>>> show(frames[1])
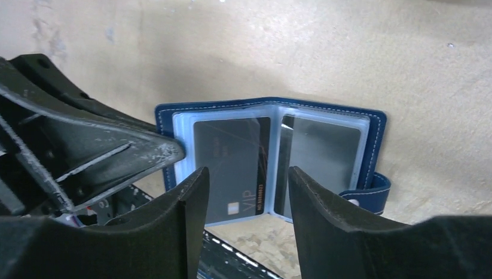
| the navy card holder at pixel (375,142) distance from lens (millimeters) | 165 |
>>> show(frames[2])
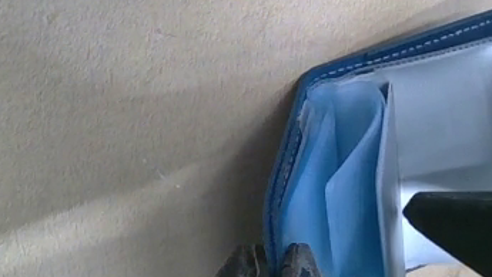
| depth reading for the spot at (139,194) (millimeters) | 168 |
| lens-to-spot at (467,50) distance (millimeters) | 190 |
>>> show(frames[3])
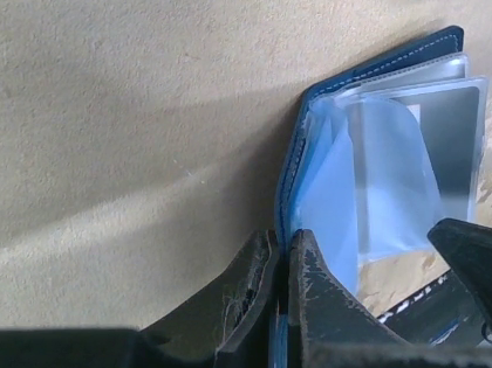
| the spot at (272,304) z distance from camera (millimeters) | 98 |
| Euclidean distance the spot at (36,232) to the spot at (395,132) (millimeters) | 131 |
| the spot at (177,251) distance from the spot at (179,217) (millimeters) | 14 |
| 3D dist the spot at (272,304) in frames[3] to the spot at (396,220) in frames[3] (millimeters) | 131 |
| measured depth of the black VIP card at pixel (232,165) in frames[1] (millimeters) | 192 |
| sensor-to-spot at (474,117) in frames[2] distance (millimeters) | 198 |
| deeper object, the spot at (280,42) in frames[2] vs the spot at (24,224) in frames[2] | spot at (280,42) in frames[2] |
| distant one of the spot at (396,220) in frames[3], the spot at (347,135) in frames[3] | spot at (396,220) in frames[3] |
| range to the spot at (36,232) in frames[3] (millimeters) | 150 |
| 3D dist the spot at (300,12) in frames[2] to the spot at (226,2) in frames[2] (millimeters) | 26 |
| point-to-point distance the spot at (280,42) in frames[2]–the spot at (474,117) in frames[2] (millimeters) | 72 |
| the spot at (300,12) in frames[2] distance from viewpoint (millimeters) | 175 |
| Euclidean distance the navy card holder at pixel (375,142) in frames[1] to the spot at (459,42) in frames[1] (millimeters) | 68 |
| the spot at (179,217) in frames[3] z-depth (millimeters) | 178 |
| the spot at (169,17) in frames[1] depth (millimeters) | 230 |
